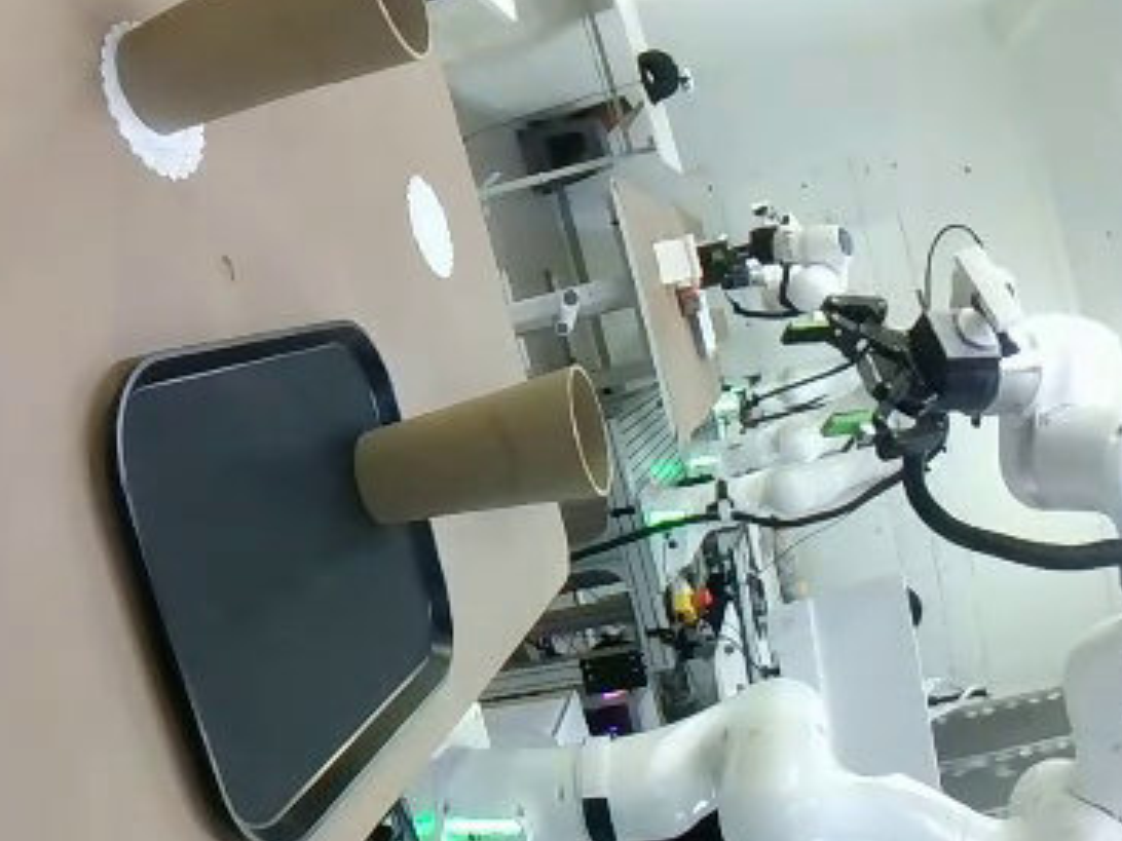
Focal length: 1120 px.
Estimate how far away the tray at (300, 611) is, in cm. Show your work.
Physical span ≈ 26.2 cm
Edge pixels: (224, 346), (347, 788)
Span in pixels = sqrt((347 - 224)^2 + (788 - 346)^2) = 459 px
Depth = focal length * physical span / span in pixels = 1120 * 26.2 / 459 = 63.9 cm
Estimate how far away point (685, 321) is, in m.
2.73
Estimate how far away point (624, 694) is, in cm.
278.3
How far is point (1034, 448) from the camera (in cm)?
86.2
